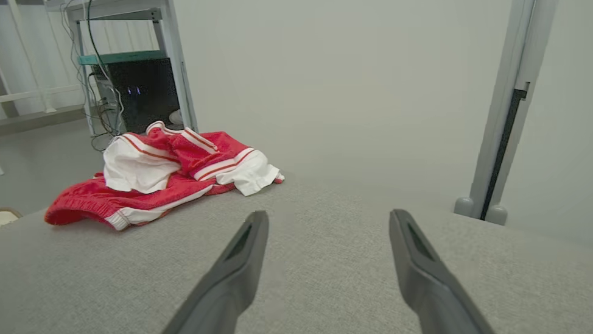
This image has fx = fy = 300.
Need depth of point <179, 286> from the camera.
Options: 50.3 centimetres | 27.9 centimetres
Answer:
27.9 centimetres
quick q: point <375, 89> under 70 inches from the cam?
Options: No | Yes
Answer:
Yes
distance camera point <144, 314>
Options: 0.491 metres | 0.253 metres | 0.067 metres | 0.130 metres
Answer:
0.253 metres
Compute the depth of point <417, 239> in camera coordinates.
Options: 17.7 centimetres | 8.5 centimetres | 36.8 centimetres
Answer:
8.5 centimetres
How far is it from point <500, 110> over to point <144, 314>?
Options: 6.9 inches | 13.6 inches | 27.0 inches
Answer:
27.0 inches
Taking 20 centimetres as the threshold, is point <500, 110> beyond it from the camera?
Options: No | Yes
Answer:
Yes
